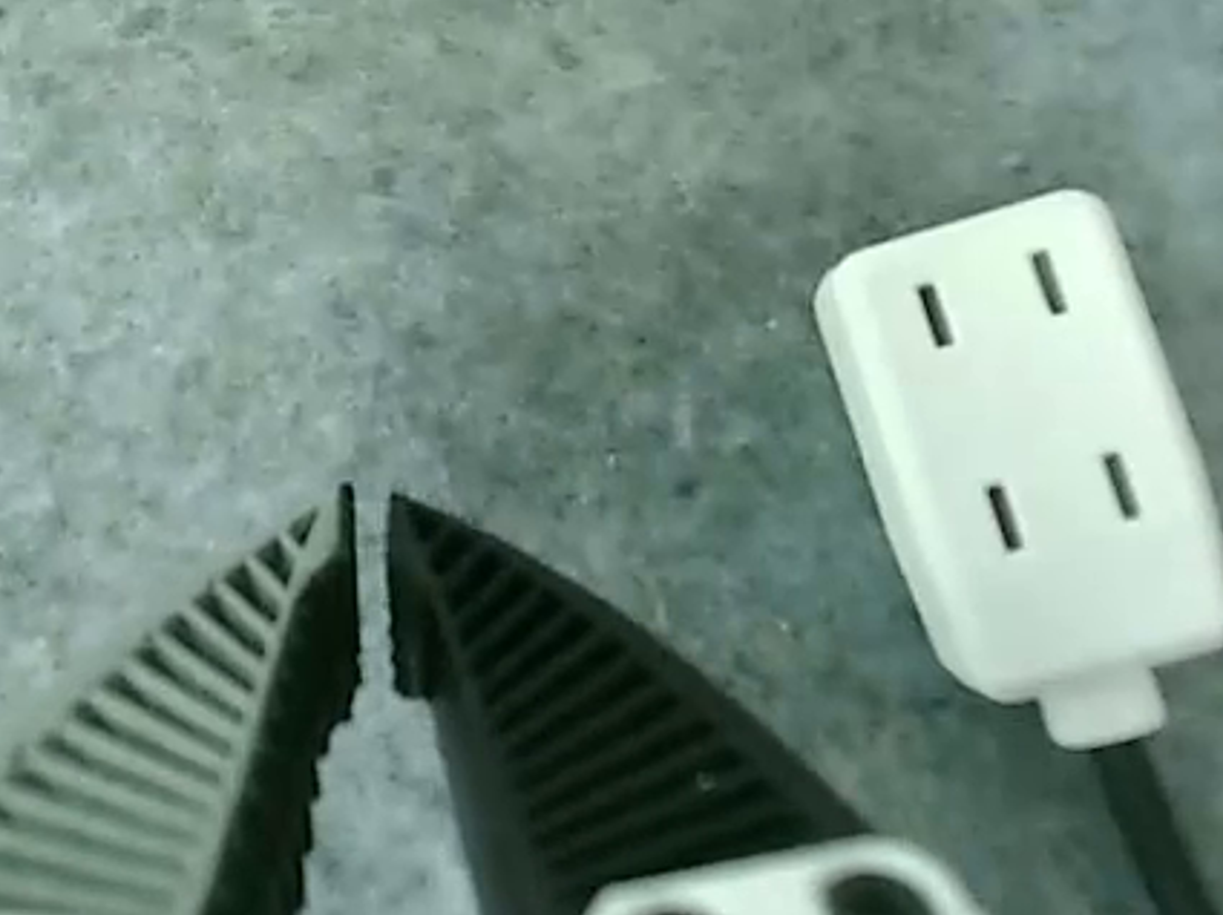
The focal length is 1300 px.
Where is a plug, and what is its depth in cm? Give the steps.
Position in the image: (1043, 487)
Edge pixels: (953, 223), (1125, 739)
Size in pixels = sqrt((1125 - 953)^2 + (739 - 223)^2) = 544 px
Physical size ≈ 5.5 cm
Distance = focal length * physical size / size in pixels = 1300 * 5.5 / 544 = 13.1 cm
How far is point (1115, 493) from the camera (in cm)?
12.8
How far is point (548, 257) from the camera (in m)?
0.16
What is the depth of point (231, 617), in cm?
10.6
